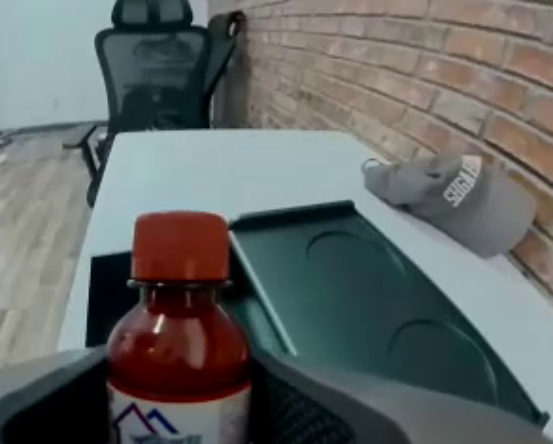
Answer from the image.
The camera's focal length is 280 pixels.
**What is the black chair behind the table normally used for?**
It is normally used for sitting on.

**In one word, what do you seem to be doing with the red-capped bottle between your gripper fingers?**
Grasping

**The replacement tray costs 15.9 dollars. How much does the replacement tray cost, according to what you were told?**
The replacement tray costs 15.9 dollars.

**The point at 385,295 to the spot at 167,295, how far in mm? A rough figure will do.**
172

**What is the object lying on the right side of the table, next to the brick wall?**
A grey cap

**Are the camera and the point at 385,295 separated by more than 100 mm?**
yep

